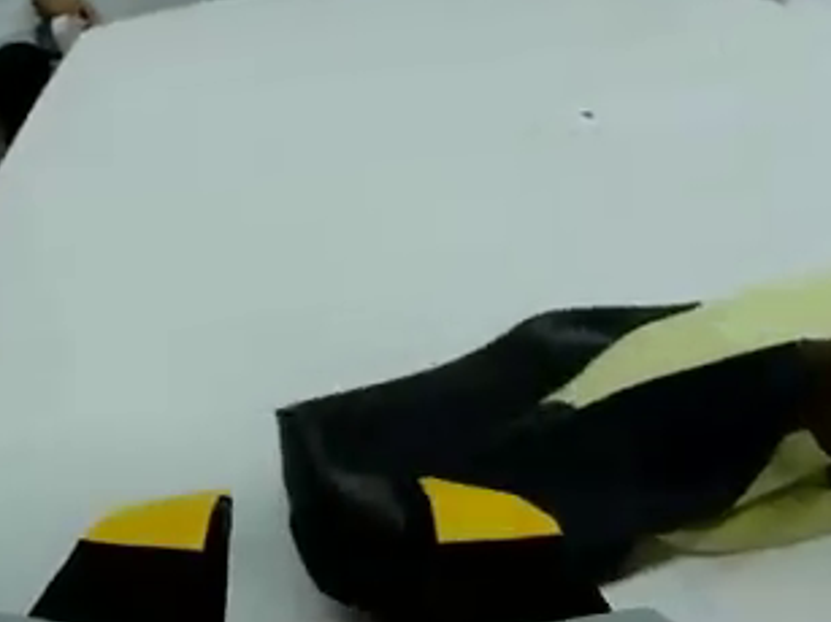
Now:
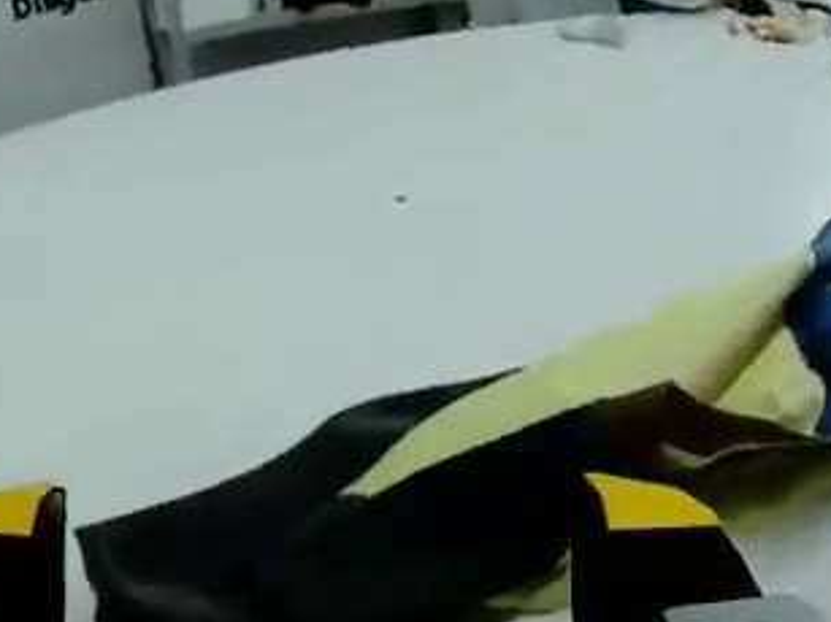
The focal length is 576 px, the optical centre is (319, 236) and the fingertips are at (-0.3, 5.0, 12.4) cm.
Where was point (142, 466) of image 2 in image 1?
[291, 362]
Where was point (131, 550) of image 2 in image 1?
[338, 433]
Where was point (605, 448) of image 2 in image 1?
[796, 395]
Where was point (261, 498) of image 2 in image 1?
[462, 391]
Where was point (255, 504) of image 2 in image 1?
[456, 397]
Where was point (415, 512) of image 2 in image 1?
[617, 431]
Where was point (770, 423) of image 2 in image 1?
out of view
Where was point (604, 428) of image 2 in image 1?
[805, 371]
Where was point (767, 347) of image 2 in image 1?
out of view
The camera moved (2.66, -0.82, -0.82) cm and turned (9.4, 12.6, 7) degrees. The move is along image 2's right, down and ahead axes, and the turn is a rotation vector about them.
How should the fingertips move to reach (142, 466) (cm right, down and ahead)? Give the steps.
Match in image 1: (291, 362)
Lens distortion: too large to triangulate
Depth by eye ≈ 24.6 cm
Right of the camera ≈ -8.3 cm
Down from the camera ≈ 10.8 cm
Offset = (right, down, depth) - fingertips = (-8.3, 10.8, 24.6) - (-0.3, 5.0, 12.4) = (-8.0, 5.8, 12.2) cm
Between the fingers? no
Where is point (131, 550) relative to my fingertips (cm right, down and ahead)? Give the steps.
Match in image 1: (338, 433)
Lens distortion: too large to triangulate
Depth by eye ≈ 18.1 cm
Right of the camera ≈ -6.9 cm
Down from the camera ≈ 11.6 cm
Offset = (right, down, depth) - fingertips = (-6.9, 11.6, 18.1) - (-0.3, 5.0, 12.4) = (-6.6, 6.6, 5.7) cm
Between the fingers? no
